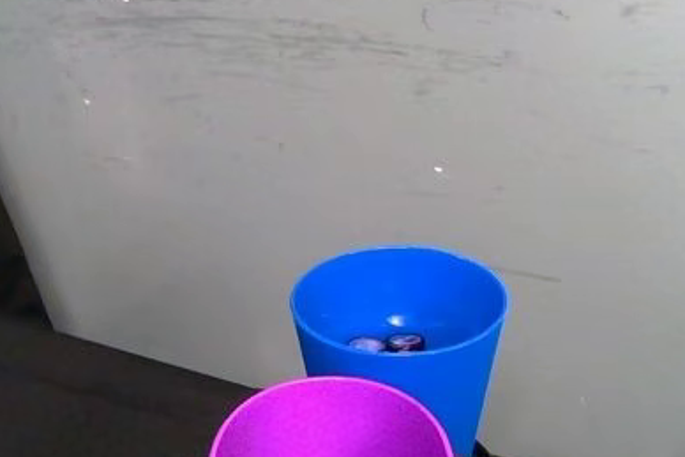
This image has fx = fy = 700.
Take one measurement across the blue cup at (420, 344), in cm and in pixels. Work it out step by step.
Actual size: about 6.0 cm
Edge pixels: (294, 314), (491, 361)
Apparent size = sqrt((491 - 294)^2 + (361 - 314)^2) = 203 px
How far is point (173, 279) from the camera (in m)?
0.87
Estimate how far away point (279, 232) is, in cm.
74.1
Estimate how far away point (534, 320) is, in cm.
64.1
